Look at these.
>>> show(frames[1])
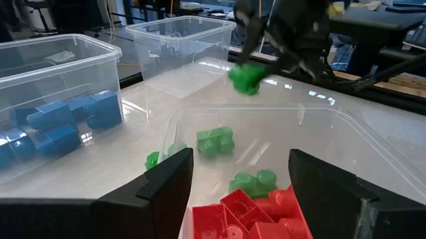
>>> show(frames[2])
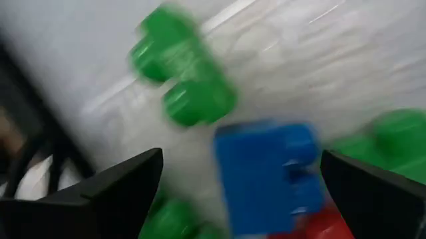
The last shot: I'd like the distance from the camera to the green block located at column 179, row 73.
11.5 cm
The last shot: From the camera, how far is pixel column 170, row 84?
14.7 cm
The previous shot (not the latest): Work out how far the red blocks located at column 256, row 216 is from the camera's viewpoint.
24.5 cm
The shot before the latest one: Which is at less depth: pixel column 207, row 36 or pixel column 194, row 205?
Pixel column 194, row 205
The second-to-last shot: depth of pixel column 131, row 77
60.1 cm
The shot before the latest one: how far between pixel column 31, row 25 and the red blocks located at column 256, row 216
484.2 cm
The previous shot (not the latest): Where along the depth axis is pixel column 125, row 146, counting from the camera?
38.7 cm
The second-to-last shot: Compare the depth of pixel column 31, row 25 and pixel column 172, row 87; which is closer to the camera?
Pixel column 172, row 87
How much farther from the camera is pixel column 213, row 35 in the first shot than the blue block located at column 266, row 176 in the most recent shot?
40.8 cm
